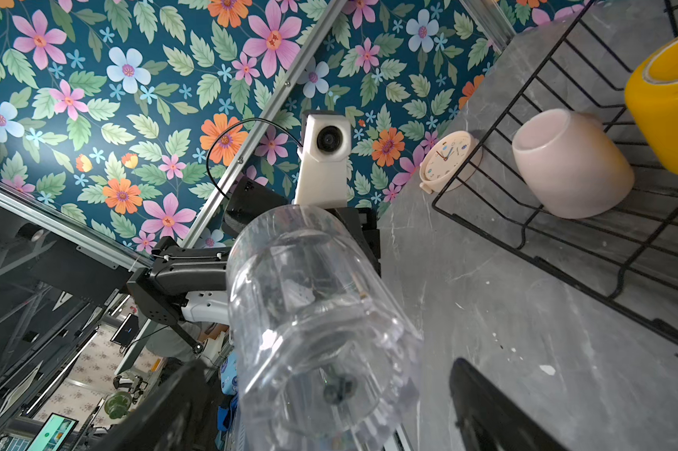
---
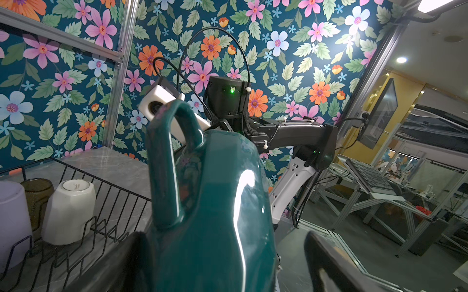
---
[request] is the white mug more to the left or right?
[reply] left
